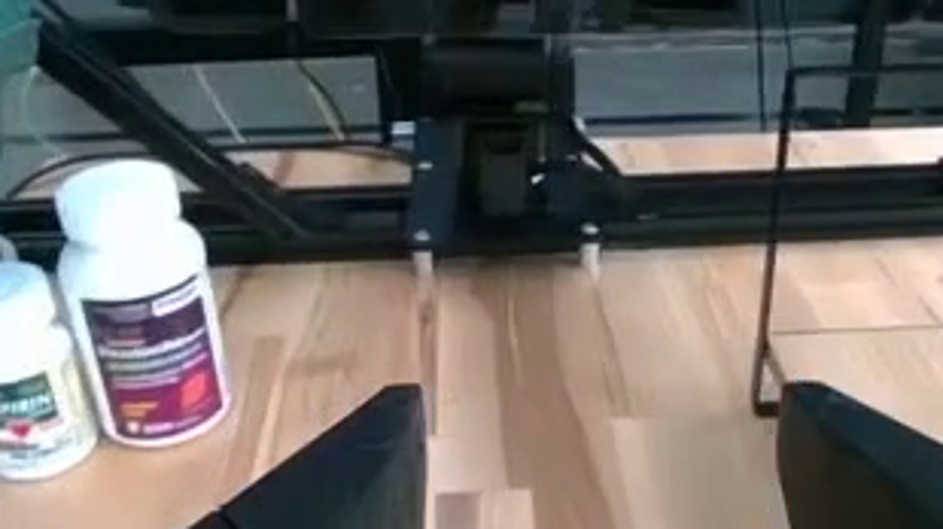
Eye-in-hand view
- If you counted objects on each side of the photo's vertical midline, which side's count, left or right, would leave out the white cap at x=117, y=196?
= right
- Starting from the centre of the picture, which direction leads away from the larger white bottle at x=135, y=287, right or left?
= right
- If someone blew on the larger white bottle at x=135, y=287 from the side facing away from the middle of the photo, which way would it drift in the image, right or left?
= right
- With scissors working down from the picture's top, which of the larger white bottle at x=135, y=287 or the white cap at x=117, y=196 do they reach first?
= the white cap
